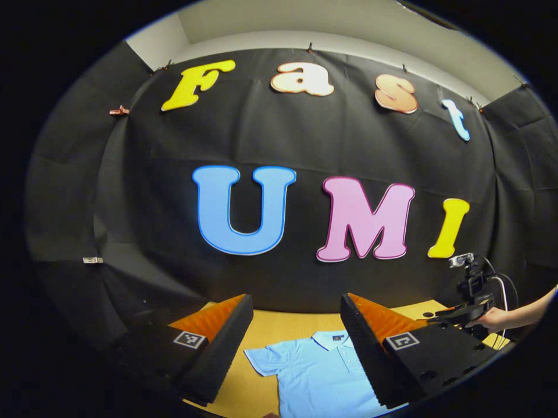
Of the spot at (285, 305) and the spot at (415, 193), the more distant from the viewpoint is the spot at (285, 305).
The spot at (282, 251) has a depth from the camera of 21.8 inches.
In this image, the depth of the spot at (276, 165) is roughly 20.9 inches.
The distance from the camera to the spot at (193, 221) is 22.0 inches.
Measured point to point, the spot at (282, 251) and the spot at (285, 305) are 10.1 inches apart.
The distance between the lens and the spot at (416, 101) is 19.7 inches.
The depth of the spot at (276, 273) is 22.4 inches.
